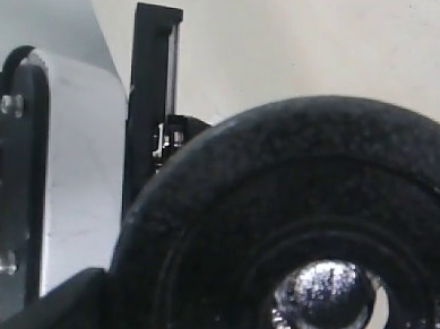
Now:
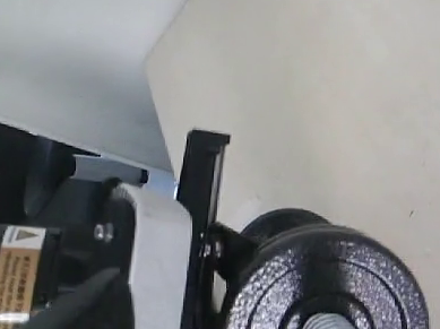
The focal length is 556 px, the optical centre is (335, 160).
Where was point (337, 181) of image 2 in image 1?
[302, 91]
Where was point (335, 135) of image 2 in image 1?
[298, 44]
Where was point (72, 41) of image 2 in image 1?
out of view
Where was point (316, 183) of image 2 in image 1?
[280, 96]
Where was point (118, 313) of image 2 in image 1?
on the gripper
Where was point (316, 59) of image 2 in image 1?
out of view
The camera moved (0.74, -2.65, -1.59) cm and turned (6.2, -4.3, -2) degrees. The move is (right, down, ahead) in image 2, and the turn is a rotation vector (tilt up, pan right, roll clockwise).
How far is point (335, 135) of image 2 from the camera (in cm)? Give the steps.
Match in image 1: (298, 44)
Lens distortion: small
Corrected for the turn = (298, 44) rotated by (-6.2, 4.3, 2) degrees = (343, 105)
Parallax in y = 105 - 135 = -30 px
Pixels from centre = 105 - 160 = -55 px
Depth = (focal length · move down - pixels from centre · move ahead) / parallax = (556 · (-2.65) - (-55) · (-1.59)) / (-30) = (-1473.4 - 87.45) / (-30) = -1560.85 / (-30) = 52.0 cm
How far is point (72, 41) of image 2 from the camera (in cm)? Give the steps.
Match in image 1: out of view, so can't triangulate
Depth by eye ≈ 81.1 cm
